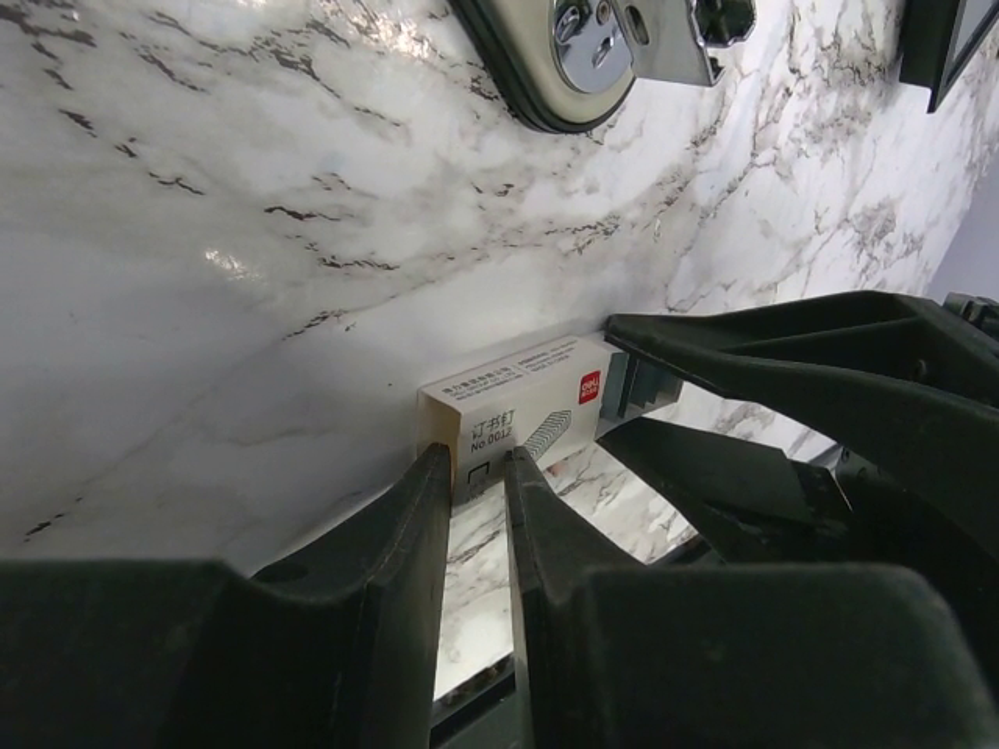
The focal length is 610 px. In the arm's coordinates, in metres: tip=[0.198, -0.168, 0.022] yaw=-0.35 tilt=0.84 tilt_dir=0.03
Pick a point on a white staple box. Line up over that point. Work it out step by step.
White staple box: at (523, 408)
Going straight down, the gripper lands at: (477, 459)
Error right in the picture ≈ 0.012 m
Error up in the picture ≈ 0.011 m
Picture right, in the arm's axes = (cos(yaw), sin(yaw)) = (cos(-0.35), sin(-0.35)) = (0.939, -0.343)
Picture up, in the arm's axes = (-sin(yaw), cos(yaw)) = (0.343, 0.939)
Move = error right · picture right + error up · picture up = 0.012 · (0.939, -0.343) + 0.011 · (0.343, 0.939) = (0.015, 0.006) m
Goal = tip + move = (0.198, -0.168) + (0.015, 0.006) = (0.213, -0.162) m
Length of the move = √(0.015² + 0.006²) = 0.016 m
Lined up already (within 0.02 m)? 0.016 < 0.02, so yes
